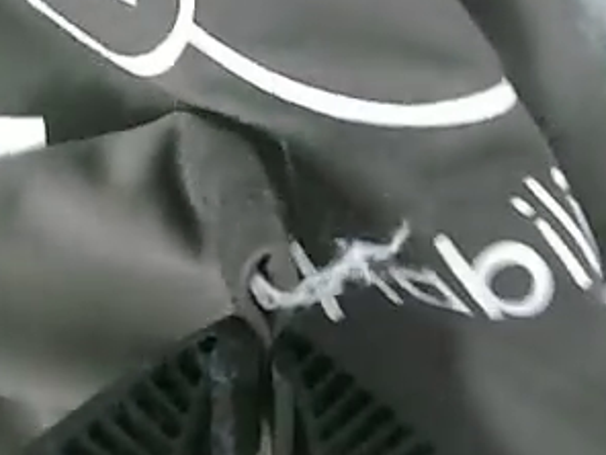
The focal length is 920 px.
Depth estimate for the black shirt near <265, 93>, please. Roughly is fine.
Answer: Depth: 14 cm.
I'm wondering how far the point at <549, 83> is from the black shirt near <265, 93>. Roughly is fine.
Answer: About 5 cm, straight-line.
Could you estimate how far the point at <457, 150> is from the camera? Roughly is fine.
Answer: About 14 cm from the camera.
